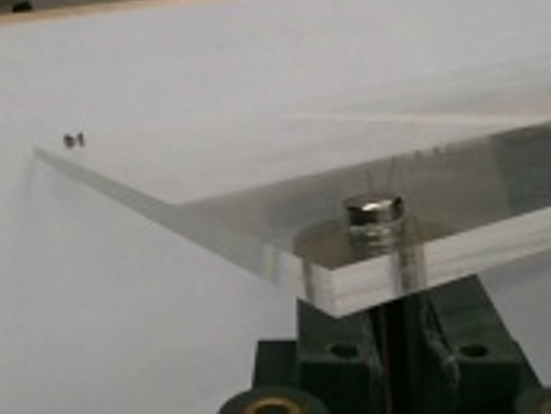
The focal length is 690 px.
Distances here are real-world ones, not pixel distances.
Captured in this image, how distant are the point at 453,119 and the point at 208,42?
14.5 cm

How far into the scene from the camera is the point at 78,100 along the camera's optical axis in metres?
0.333

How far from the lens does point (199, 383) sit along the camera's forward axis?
7.98 inches

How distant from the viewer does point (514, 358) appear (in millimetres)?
73

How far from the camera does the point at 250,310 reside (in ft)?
0.748

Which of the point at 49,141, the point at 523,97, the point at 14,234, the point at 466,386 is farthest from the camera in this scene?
the point at 523,97

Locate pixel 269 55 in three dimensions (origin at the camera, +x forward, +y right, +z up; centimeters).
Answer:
(38.4, -0.3, 8.1)

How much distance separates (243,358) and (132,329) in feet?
0.122

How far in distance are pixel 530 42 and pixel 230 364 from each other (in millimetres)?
309

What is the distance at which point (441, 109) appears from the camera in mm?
339

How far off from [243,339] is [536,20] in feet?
1.119

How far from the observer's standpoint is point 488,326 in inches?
3.15

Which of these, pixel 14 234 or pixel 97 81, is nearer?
pixel 14 234

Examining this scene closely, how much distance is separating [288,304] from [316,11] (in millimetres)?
260

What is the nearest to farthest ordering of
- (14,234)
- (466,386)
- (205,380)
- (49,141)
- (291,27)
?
1. (466,386)
2. (205,380)
3. (14,234)
4. (49,141)
5. (291,27)

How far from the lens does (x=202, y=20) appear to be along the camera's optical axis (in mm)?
418

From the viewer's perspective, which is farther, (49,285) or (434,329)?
(49,285)

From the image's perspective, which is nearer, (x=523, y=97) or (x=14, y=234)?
(x=14, y=234)

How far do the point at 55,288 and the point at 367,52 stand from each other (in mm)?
235

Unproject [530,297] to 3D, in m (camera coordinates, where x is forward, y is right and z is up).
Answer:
(0.240, 0.091, -0.032)

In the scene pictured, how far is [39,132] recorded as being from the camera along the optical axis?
0.309 meters

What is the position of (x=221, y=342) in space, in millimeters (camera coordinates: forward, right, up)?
(216, -17, -43)

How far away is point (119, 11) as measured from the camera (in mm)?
423
